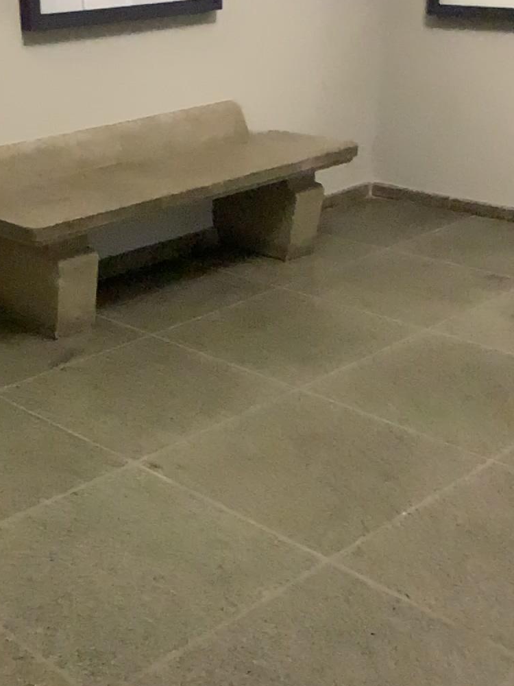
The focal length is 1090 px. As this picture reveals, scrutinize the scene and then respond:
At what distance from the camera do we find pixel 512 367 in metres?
3.60

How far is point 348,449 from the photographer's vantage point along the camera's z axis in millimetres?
3045

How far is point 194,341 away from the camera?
379cm

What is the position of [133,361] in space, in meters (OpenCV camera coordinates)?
(-0.41, 0.06, 3.62)

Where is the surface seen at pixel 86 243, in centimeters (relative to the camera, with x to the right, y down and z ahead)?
(-61, -36, 392)

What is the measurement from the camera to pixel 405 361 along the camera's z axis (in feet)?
11.9

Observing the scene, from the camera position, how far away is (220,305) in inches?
162

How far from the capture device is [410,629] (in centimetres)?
228

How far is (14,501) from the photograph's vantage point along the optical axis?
108 inches

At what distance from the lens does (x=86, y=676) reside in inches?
83.2

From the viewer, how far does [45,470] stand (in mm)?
2898

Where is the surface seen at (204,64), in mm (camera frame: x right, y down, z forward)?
(-219, -1162, 4587)
